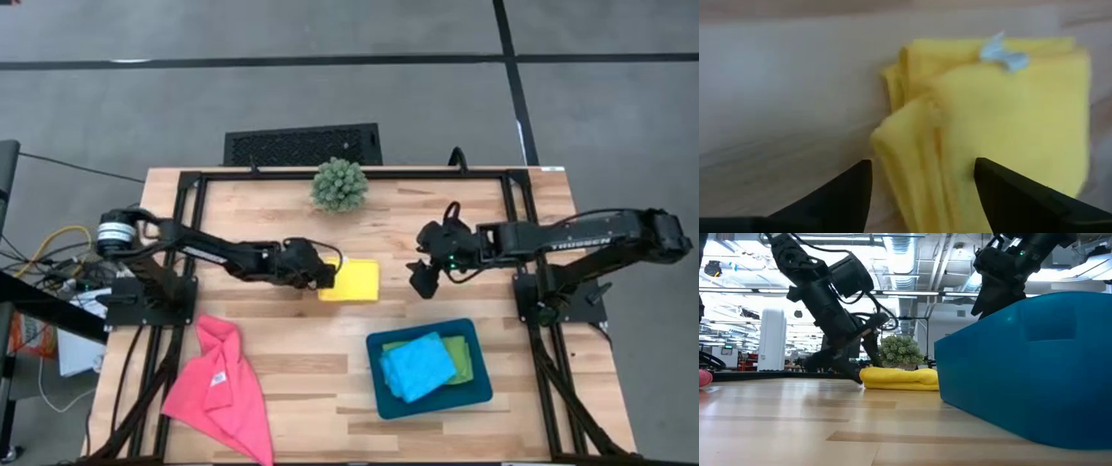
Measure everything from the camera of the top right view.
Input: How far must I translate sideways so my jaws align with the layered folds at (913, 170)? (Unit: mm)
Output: Left by 5 mm.
